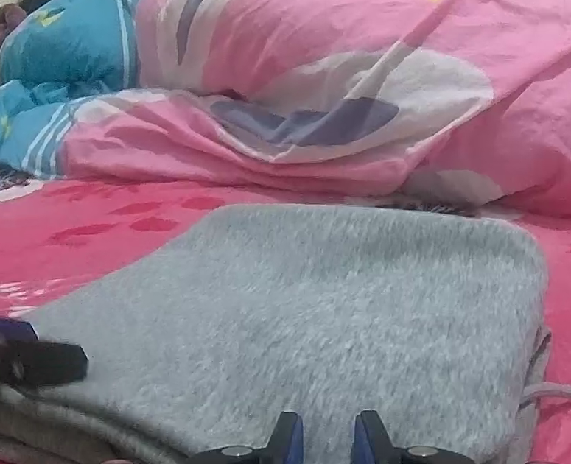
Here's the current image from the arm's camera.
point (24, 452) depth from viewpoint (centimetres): 19.4
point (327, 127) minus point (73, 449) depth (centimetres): 39.3
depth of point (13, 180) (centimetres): 74.6
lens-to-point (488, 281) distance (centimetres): 23.5
